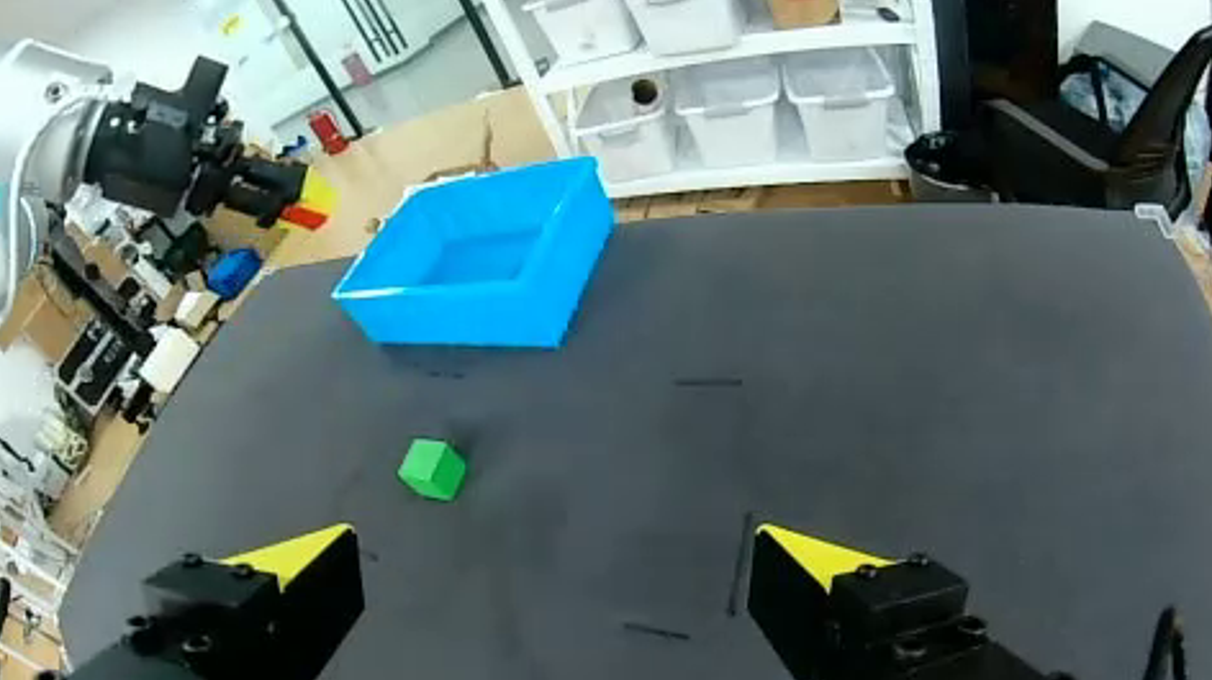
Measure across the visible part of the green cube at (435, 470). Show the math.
Actual size ≈ 4.6 cm
Opposite edges: (405, 453), (463, 486)
Apparent size = √((463 - 405)² + (486 - 453)²) = 67 px
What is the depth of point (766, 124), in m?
1.339
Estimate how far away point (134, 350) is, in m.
2.212
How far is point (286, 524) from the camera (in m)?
0.397
